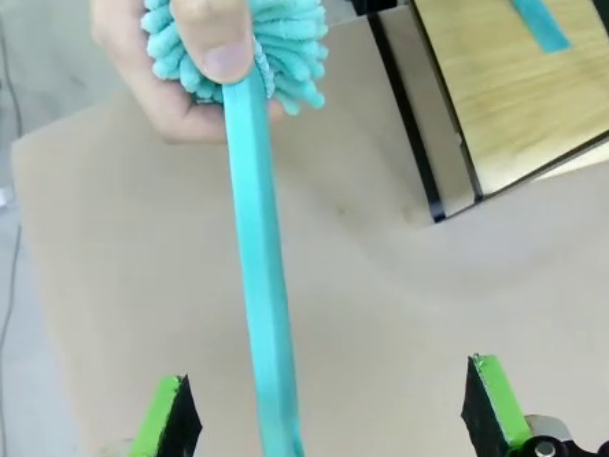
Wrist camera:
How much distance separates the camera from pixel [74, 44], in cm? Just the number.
152.9

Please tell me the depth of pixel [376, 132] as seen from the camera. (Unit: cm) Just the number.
43.4

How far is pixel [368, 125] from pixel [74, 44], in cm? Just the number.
149.5

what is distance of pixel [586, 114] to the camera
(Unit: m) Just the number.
0.259

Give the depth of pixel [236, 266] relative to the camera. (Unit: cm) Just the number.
43.7

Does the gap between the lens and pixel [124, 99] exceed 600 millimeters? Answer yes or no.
no

